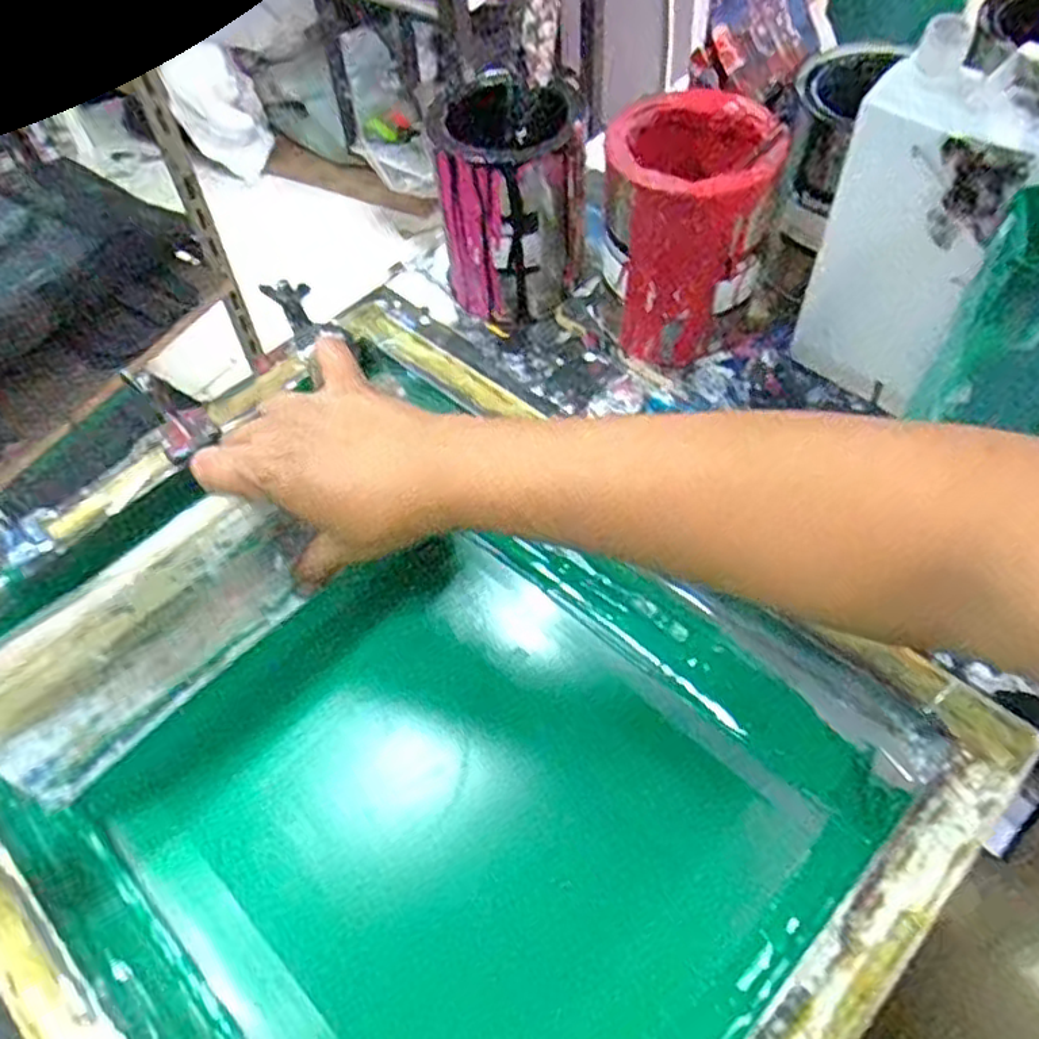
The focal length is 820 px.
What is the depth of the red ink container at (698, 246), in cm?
56.2
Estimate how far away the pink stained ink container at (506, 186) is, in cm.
59.9
